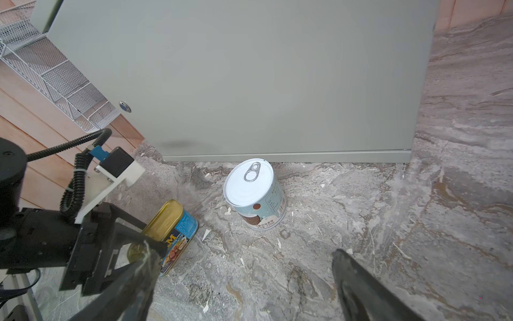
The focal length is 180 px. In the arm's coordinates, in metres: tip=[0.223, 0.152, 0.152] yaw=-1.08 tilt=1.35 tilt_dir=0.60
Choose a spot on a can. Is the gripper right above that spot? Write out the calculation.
Can: pixel (253, 193)
Going straight down, the gripper lands at: (305, 314)
Offset right in the image ≈ -0.023 m
Offset up in the image ≈ 0.106 m
Image right, in the arm's axes = (cos(yaw), sin(yaw)) = (cos(-1.08), sin(-1.08)) = (0.471, -0.882)
Image up, in the arm's axes = (-sin(yaw), cos(yaw)) = (0.882, 0.471)
Move = offset right · image right + offset up · image up = -0.023 · (0.471, -0.882) + 0.106 · (0.882, 0.471) = (0.083, 0.070) m
New position = tip + move = (0.223, 0.152) + (0.083, 0.070) = (0.306, 0.222) m
Distance to move = √(0.083² + 0.070²) = 0.109 m
Lined up (within 0.02 m)? 0.109 ≥ 0.02, so no
